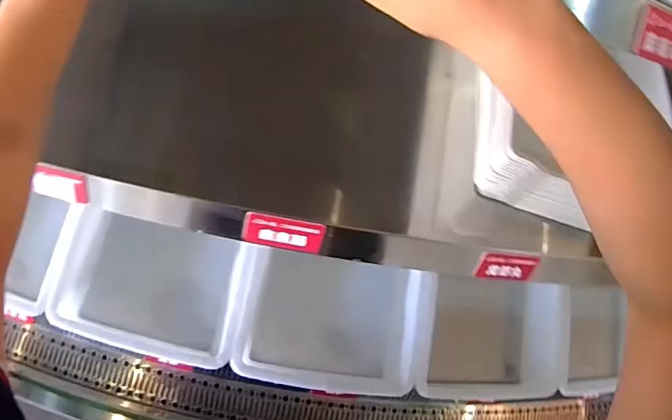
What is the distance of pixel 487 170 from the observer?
0.483m

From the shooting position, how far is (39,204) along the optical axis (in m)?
0.689

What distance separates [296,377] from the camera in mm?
719

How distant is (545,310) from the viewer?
820 mm

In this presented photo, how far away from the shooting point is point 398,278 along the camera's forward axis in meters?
0.838

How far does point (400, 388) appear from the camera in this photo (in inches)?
28.84

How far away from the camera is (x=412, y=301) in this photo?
786mm

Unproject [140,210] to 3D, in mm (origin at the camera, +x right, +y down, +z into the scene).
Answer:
(-208, 4, 489)

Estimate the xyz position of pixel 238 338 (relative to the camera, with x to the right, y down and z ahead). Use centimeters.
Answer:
(-13.3, 19.2, 68.8)

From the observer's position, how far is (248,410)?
756 mm

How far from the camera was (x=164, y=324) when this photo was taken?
2.546 ft
